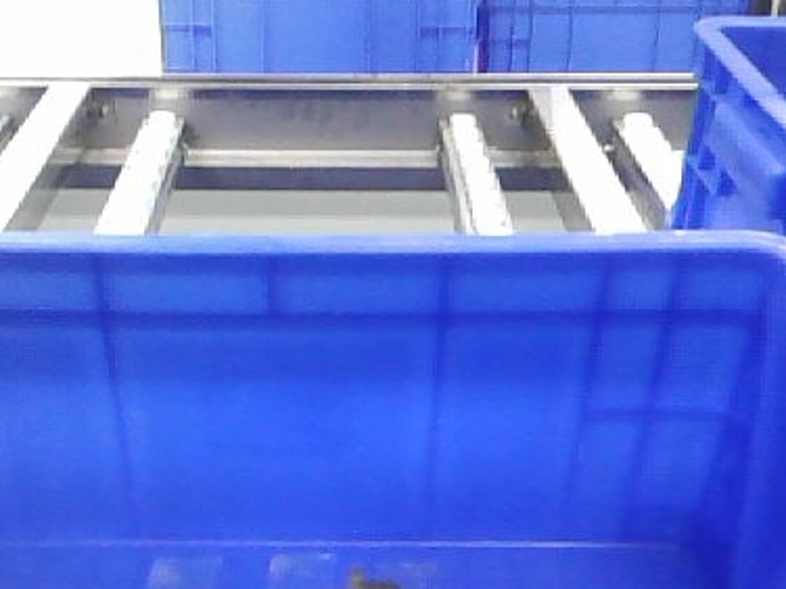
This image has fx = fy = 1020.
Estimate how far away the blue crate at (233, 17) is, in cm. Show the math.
Real size ≈ 40.0 cm
Edge pixels: (162, 17), (475, 17)
Apparent size = 475 − 162 = 313 px
Depth = focal length × real size / apparent size = 1020 × 40.0 / 313 = 130.4 cm
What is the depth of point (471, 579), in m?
0.47
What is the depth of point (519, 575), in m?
0.47
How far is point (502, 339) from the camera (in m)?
0.42
